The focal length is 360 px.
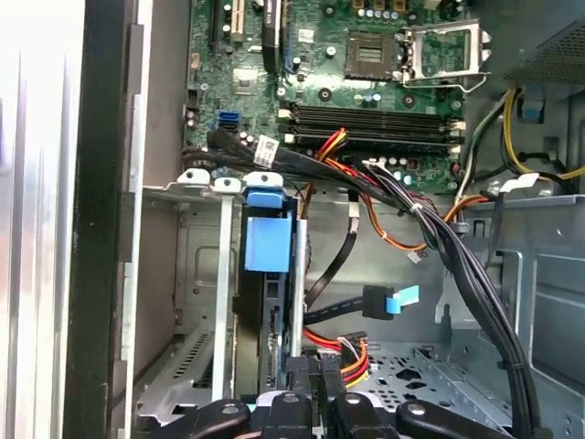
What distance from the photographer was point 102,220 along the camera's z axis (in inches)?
6.16

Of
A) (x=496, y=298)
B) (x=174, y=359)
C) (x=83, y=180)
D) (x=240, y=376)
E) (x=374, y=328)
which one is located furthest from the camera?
(x=374, y=328)

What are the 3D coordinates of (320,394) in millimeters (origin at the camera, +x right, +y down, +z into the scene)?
(11, 61, 128)

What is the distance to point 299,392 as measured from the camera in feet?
0.383

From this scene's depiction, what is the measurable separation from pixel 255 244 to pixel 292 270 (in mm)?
26

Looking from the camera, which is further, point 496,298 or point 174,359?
point 174,359

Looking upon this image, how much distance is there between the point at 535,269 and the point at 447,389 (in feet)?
0.346

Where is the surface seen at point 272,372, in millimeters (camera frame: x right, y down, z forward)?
(-9, 75, 182)

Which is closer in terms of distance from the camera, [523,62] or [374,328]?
[523,62]

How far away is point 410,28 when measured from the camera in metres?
0.316

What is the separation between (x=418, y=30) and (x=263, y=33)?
15.1 cm

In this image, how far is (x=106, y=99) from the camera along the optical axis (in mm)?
156

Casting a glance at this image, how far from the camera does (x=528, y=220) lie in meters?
0.231

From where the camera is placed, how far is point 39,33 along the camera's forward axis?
32.2 cm

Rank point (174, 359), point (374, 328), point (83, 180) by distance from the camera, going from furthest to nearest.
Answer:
point (374, 328), point (174, 359), point (83, 180)

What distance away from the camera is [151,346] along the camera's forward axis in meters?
0.247

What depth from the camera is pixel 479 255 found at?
0.285m

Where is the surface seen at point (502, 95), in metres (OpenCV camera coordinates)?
(0.192, -0.116, 0.327)

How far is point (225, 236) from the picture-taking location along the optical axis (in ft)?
0.585

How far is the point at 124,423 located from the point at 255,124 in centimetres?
23.8

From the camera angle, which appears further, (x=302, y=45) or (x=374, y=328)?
(x=374, y=328)

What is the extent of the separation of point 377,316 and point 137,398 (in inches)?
5.23

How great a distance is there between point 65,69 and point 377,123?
28.3 centimetres
